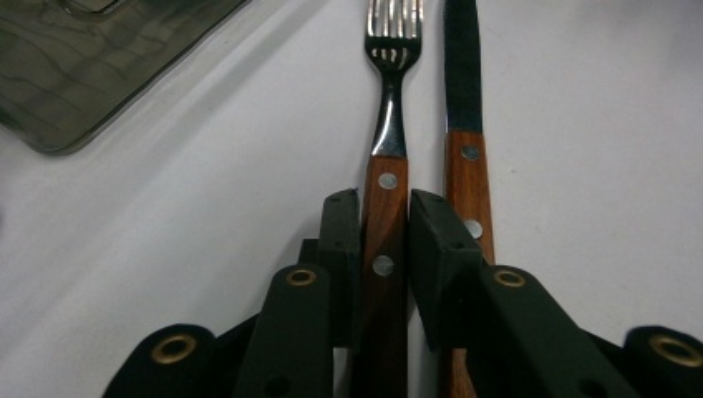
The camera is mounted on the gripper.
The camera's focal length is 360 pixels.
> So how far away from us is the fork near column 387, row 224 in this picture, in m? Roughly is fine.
It's 0.09 m away.
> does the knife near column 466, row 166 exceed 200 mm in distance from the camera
no
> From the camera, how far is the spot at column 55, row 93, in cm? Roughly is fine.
That's 11 cm.
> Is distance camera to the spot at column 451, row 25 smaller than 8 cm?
no
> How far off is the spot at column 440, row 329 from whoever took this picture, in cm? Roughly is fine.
Around 7 cm.
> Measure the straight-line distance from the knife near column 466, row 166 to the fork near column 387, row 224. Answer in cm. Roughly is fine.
It's about 4 cm.
